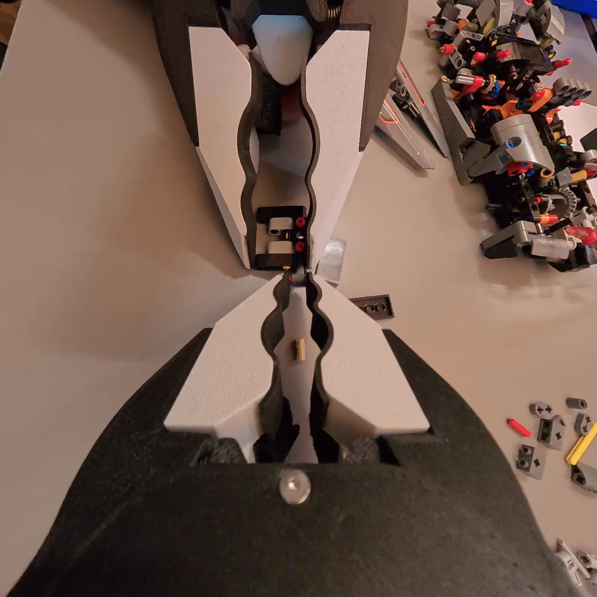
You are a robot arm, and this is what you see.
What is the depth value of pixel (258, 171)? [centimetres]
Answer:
Looks like 18.1 centimetres.
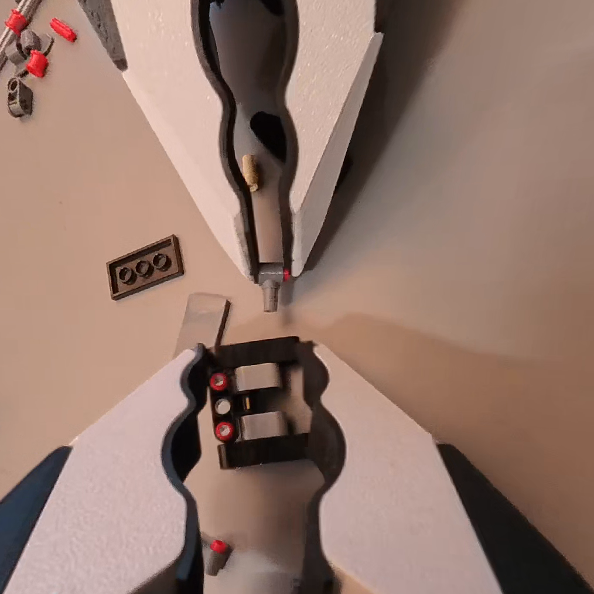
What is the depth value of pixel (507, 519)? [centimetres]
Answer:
Looks like 7.5 centimetres.
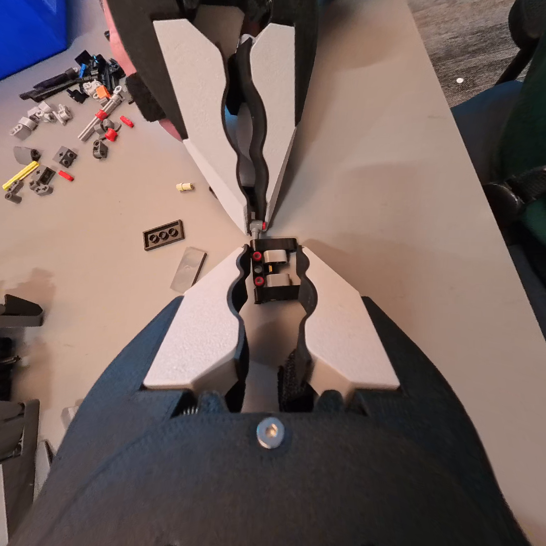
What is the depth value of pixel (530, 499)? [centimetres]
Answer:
Looks like 10.6 centimetres.
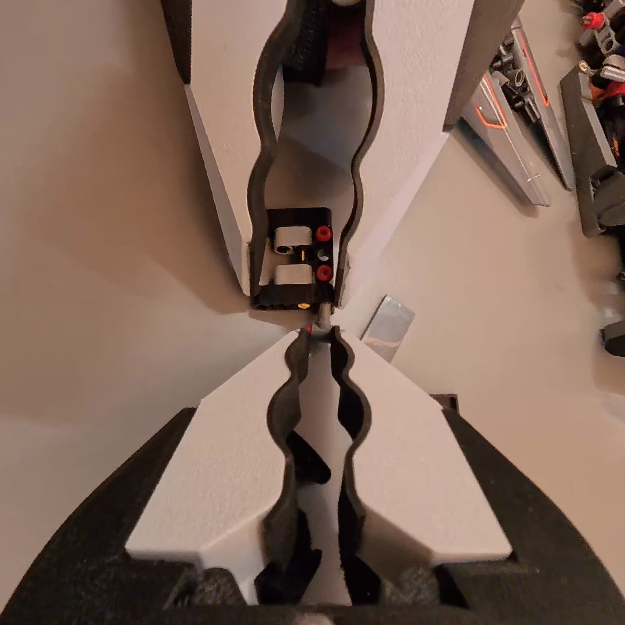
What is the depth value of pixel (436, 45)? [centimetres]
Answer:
Looks like 11.3 centimetres.
